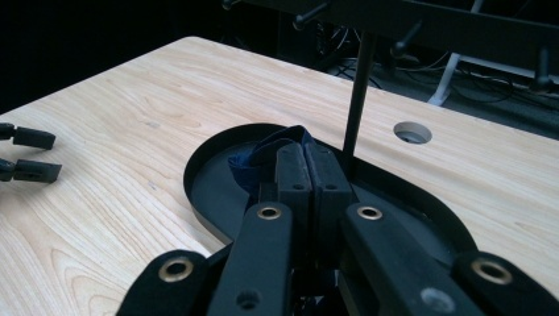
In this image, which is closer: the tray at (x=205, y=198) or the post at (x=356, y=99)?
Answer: post
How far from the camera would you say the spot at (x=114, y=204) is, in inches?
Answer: 12.4
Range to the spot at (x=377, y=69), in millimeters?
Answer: 1847
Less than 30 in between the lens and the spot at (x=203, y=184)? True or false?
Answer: True.
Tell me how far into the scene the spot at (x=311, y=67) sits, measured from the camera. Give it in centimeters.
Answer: 168.1
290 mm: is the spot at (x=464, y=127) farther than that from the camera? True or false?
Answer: True.
